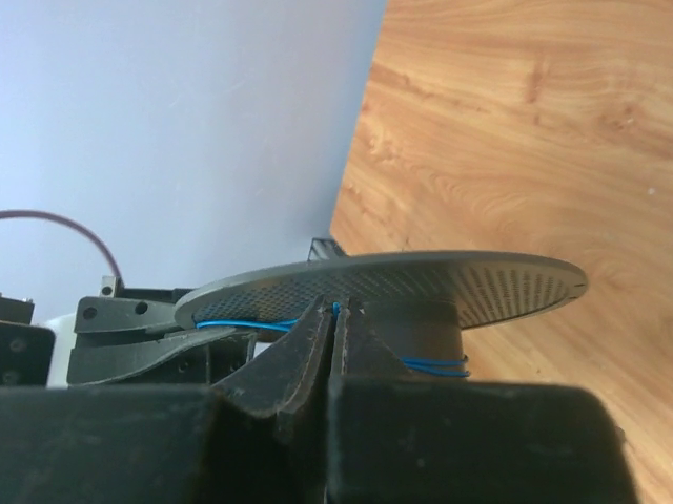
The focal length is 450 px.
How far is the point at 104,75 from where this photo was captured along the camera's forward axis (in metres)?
0.57

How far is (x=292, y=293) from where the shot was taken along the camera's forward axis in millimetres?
188

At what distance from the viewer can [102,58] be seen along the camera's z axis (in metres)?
0.56

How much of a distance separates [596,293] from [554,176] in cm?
9.6

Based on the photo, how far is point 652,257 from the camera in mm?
274

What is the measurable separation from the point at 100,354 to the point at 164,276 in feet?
1.61

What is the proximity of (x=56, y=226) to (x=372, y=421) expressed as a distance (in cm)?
72.7

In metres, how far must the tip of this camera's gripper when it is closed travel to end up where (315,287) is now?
0.03

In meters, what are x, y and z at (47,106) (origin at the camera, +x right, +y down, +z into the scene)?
(-0.361, -0.182, 0.570)

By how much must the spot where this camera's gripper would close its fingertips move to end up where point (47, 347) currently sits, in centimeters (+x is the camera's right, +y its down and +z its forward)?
(-17.1, 4.0, 12.3)

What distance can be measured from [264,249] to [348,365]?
27.21 inches

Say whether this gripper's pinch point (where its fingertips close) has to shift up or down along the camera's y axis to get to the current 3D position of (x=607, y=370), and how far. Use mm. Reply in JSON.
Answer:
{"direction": "down", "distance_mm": 63}

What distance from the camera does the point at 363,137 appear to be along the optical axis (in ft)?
2.13

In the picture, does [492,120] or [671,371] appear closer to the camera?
[671,371]

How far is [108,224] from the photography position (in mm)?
661

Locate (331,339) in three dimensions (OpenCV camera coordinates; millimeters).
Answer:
(-1, 20, 101)

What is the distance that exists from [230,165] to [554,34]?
0.47m

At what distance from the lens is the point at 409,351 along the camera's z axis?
192 millimetres

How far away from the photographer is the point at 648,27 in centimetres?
28.3

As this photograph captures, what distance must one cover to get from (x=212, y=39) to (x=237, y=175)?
0.19 metres

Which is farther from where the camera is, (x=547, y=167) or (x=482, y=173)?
(x=482, y=173)

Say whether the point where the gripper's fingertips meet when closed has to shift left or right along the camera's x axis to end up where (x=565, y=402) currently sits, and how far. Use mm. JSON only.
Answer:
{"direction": "right", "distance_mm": 17}

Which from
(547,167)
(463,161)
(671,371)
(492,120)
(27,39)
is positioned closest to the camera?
(671,371)

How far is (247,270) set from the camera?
77.2 cm

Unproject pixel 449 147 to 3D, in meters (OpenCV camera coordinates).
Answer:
(0.118, -0.109, 0.467)

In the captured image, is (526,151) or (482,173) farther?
(482,173)

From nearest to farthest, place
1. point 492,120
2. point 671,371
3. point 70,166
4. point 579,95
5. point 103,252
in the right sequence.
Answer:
point 671,371, point 579,95, point 492,120, point 70,166, point 103,252
